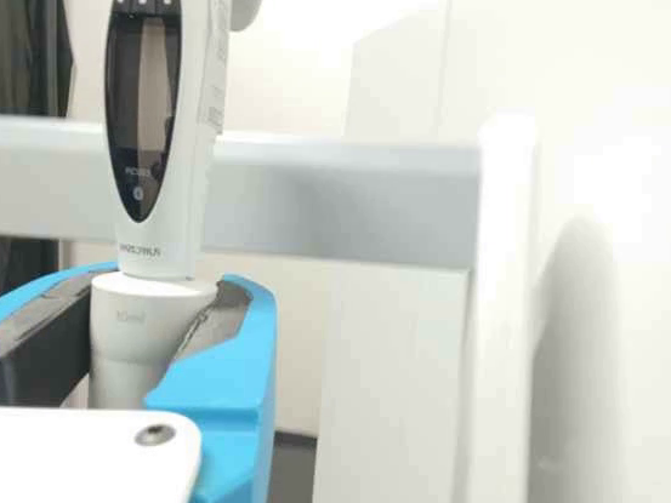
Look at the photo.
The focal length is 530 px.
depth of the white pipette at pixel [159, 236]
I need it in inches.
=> around 4.3in
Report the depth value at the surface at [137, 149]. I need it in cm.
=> around 10.5cm
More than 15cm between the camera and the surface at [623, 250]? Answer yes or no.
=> yes
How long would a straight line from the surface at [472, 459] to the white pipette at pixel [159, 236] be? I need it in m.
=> around 0.144m
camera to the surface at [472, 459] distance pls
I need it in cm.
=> around 19.4cm
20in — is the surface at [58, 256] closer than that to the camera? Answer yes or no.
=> no
